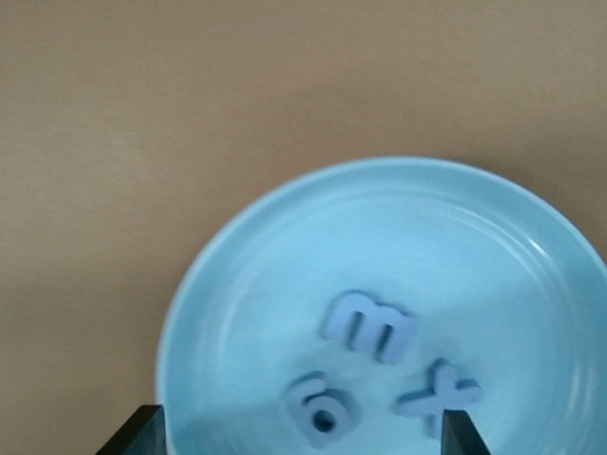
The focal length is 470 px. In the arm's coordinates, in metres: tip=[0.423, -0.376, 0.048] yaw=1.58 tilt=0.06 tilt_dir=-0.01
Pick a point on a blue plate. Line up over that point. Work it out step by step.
Blue plate: at (447, 249)
Spot straight below the gripper: (311, 377)
Gap right in the picture: about 0.060 m
Gap up in the picture: about 0.056 m
Picture right, in the arm's axes = (cos(yaw), sin(yaw)) = (cos(1.58), sin(1.58)) = (-0.009, 1.000)
Picture up, in the arm's axes = (-sin(yaw), cos(yaw)) = (-1.000, -0.009)
Move = gap right * picture right + gap up * picture up = 0.060 * (-0.009, 1.000) + 0.056 * (-1.000, -0.009) = (-0.057, 0.059) m
Target = tip + move = (0.423, -0.376) + (-0.057, 0.059) = (0.366, -0.317) m
Distance to move = sqrt((-0.057)^2 + 0.059^2) = 0.082 m
Lined up already (within 0.02 m)? 0.082 >= 0.02, so no
